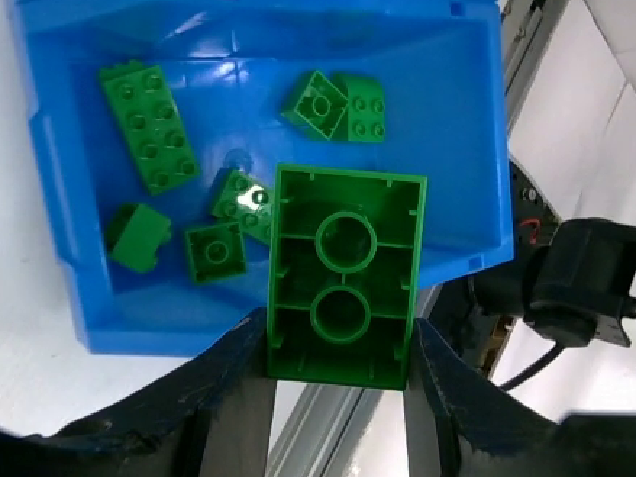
Operator: If the square green plastic brick @ <348, 231> were in the middle of the frame, which direction, right or left, would the camera turn to put the green lego @ <138, 93> there instead?
Robot: Left.
Operator: After rotating this photo by 180 degrees, is the square green plastic brick @ <348, 231> to the right or left of the green lego @ <138, 93>?
Robot: Left.
Operator: If you slide a card upward over the picture from the bottom, which of the green lego @ <138, 93> or the square green plastic brick @ <348, 231> disappears sooner?
Robot: The square green plastic brick.
Operator: Suppose you list the objects from nearest to farthest relative to the camera. Is the green lego @ <138, 93> listed later than the square green plastic brick @ <348, 231>?
Robot: Yes.
